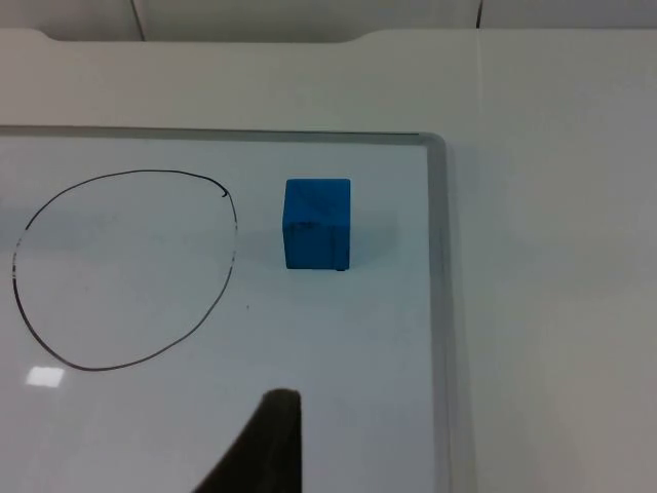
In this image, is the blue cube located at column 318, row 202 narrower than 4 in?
yes
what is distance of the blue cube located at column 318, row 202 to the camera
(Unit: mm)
about 460 mm
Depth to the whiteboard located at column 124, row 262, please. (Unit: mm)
about 499 mm
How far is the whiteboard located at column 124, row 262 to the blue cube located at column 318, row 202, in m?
about 0.165 m
